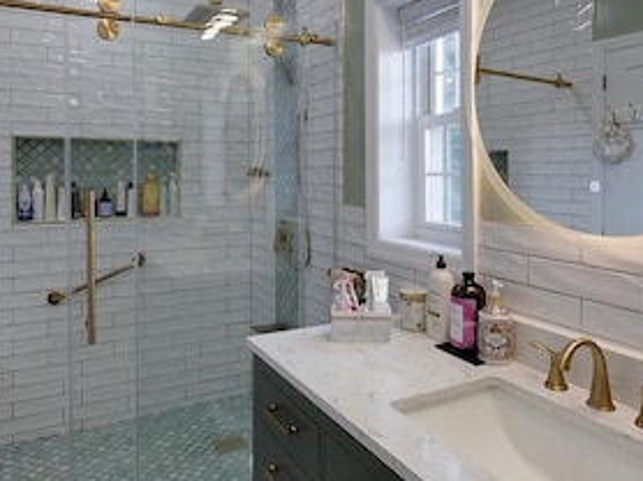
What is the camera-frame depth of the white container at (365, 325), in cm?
152.4
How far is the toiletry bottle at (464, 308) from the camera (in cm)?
141.6
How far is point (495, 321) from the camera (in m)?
1.322
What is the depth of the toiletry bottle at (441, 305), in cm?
152.1
